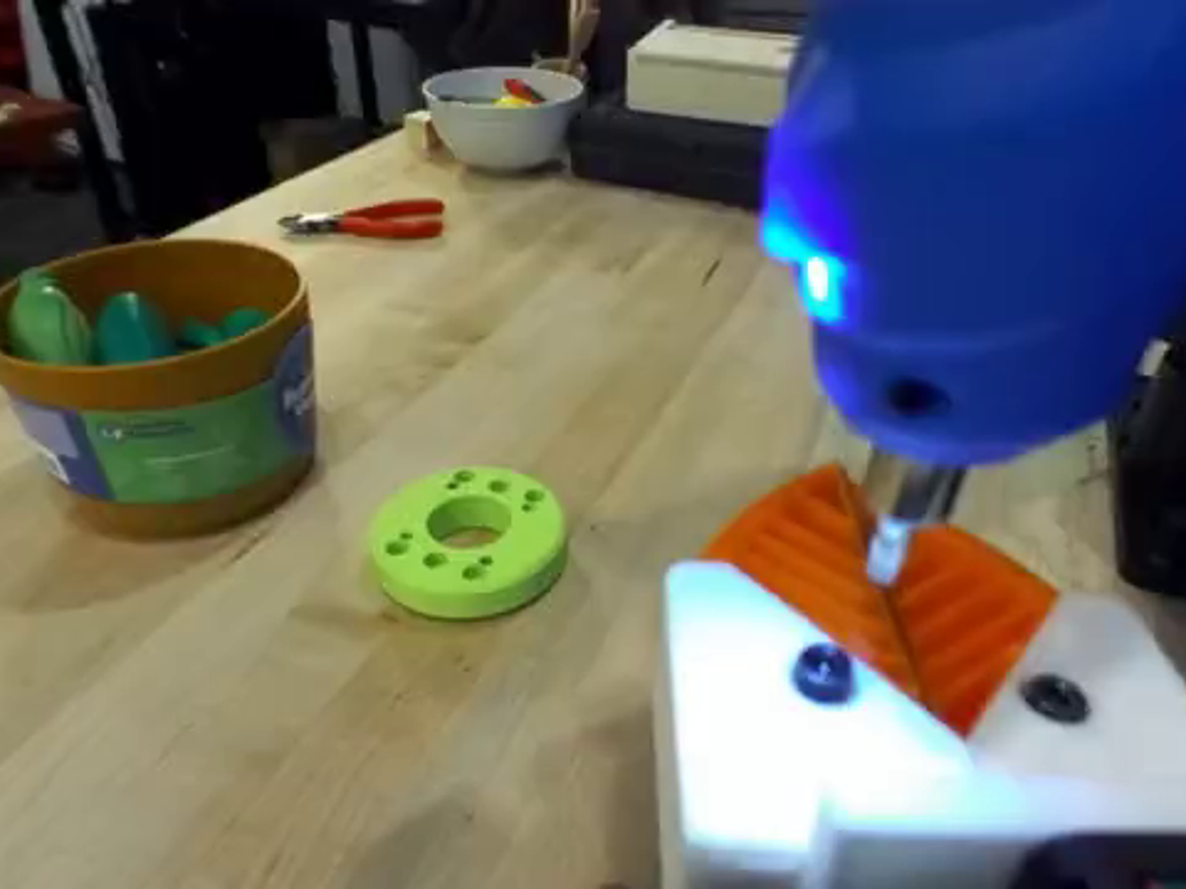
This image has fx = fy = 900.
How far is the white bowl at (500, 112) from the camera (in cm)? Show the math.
True size ≈ 12.7 cm
Edge pixels: (431, 119), (569, 119)
Apparent size = 569 - 431 = 138 px
Distance = focal length × true size / apparent size = 900 × 12.7 / 138 = 82.8 cm
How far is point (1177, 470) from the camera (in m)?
0.45
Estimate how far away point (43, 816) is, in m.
0.31
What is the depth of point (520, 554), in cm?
39.2
